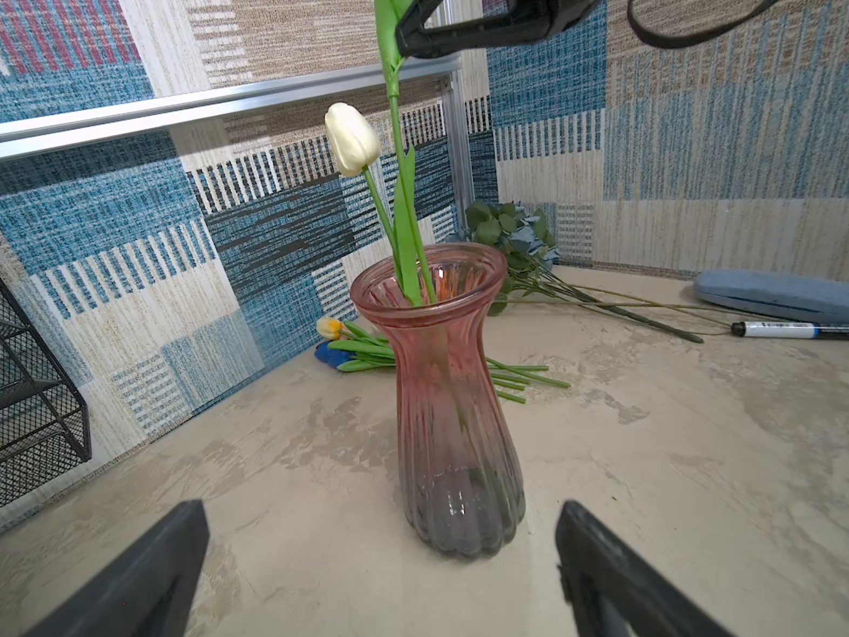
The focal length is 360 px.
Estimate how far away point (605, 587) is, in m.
0.078
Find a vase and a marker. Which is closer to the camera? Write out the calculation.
Vase: at (457, 453), depth: about 24.9 cm
Marker: at (745, 329), depth: about 42.1 cm
Compare the depths: 24.9 < 42.1
Closer to the camera: vase
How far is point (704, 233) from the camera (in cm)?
56.2
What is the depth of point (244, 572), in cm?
32.3
